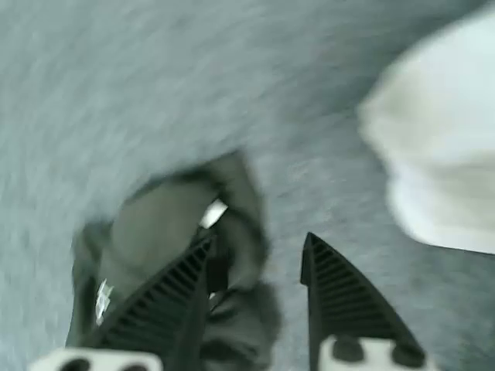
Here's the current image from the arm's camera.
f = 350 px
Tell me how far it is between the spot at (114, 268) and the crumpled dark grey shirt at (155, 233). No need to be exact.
4 cm.

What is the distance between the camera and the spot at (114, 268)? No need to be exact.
23 cm.

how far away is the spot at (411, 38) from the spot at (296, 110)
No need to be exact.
9 cm.

